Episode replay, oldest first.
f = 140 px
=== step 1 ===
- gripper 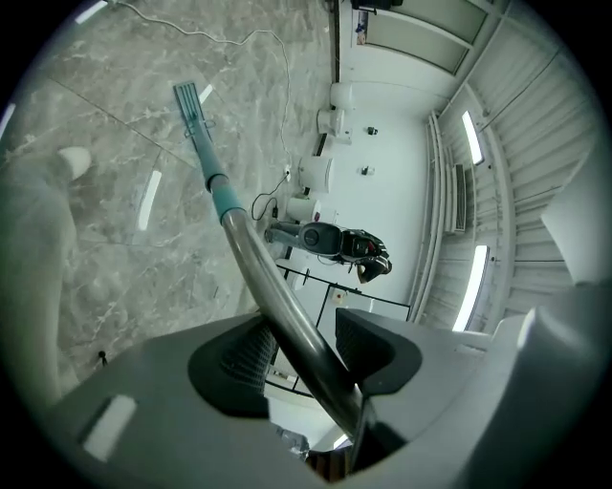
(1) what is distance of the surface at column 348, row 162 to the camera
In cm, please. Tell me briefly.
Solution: Looks like 269 centimetres.
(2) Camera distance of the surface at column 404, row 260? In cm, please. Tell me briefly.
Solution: Close to 243 centimetres.
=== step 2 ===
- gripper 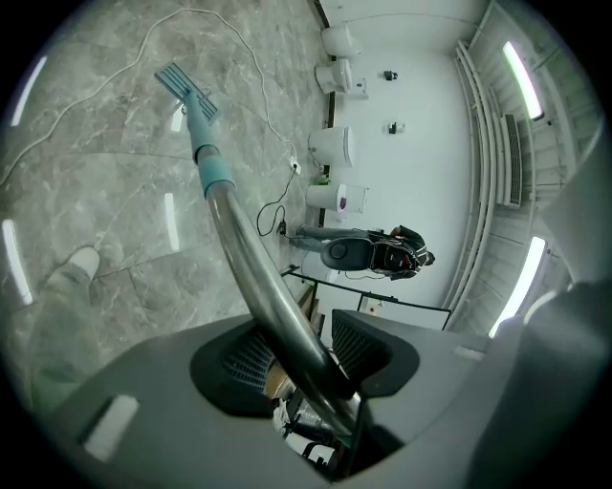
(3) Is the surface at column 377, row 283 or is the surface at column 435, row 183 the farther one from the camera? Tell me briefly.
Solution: the surface at column 377, row 283
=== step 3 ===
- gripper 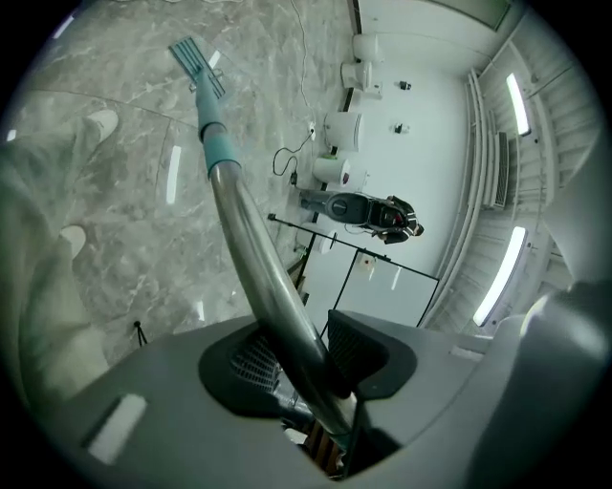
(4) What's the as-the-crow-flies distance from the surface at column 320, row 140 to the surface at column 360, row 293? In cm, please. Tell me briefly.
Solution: Straight line: 193 centimetres.
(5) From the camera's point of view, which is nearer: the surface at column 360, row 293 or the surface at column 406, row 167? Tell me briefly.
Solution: The surface at column 360, row 293 is closer to the camera.
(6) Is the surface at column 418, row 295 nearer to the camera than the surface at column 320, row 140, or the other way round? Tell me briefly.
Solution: The surface at column 418, row 295.
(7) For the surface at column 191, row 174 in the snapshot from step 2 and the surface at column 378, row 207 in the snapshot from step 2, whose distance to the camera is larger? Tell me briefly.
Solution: The surface at column 378, row 207 in the snapshot from step 2, by depth.
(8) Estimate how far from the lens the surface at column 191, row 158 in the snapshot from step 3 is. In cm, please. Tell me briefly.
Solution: Close to 47 centimetres.
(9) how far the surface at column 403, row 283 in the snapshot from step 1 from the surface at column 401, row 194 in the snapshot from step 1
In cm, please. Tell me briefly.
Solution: ~177 centimetres
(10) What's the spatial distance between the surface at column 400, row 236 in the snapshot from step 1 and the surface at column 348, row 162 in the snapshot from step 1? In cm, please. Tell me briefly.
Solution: ~180 centimetres
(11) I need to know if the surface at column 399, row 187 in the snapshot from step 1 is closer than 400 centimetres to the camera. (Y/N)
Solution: Y.
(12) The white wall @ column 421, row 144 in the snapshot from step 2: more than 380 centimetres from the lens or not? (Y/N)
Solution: N.
